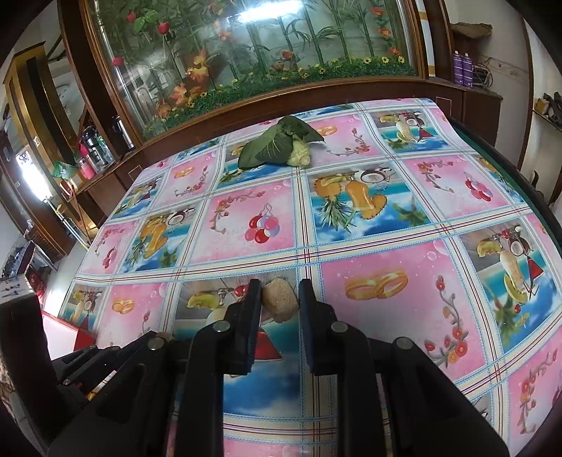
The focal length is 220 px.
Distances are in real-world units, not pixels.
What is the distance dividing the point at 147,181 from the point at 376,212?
0.496 m

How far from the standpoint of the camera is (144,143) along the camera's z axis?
1.116 metres

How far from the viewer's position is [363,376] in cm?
5.0

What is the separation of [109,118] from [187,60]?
2.325 feet

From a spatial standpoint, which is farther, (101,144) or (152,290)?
(101,144)

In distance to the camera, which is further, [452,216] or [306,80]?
[306,80]

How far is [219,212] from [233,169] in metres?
0.115

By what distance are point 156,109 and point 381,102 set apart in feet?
4.141

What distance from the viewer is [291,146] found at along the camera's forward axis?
28.5cm

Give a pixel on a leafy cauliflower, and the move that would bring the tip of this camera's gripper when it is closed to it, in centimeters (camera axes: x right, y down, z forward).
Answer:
(277, 146), offset (-0.3, -16.1, 16.7)

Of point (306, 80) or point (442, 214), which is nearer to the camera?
point (442, 214)

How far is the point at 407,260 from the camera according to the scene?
6.38 inches

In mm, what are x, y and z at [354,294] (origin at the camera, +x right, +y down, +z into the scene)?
(59, 49, 158)

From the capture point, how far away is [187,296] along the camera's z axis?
0.198 m

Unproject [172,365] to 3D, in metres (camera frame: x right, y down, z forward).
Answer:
(-0.039, 0.048, 0.061)

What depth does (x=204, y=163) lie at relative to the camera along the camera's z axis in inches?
15.76

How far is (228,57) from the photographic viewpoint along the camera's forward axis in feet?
2.759

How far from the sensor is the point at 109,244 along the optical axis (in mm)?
319
